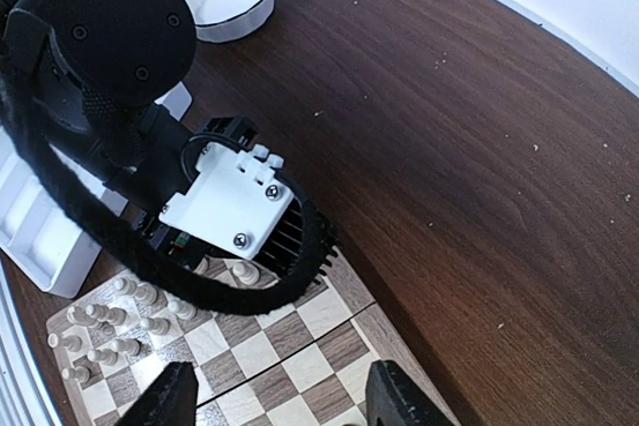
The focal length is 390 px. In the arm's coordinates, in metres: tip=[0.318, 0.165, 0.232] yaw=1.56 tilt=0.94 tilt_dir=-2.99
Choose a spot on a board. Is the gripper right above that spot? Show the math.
Board: at (281, 349)
Spot straight below the gripper: (340, 375)
Error right in the picture ≈ -0.044 m
Error up in the picture ≈ 0.023 m
Picture right, in the arm's axes = (cos(yaw), sin(yaw)) = (cos(1.56), sin(1.56)) = (0.011, 1.000)
Picture up, in the arm's axes = (-sin(yaw), cos(yaw)) = (-1.000, 0.011)
Move = error right × picture right + error up × picture up = -0.044 × (0.011, 1.000) + 0.023 × (-1.000, 0.011) = (-0.023, -0.044) m
Goal = tip + move = (0.318, 0.165) + (-0.023, -0.044) = (0.295, 0.121) m
Length of the move = √((-0.023)² + (-0.044)²) = 0.050 m
Lined up (within 0.02 m)? 0.050 ≥ 0.02, so no
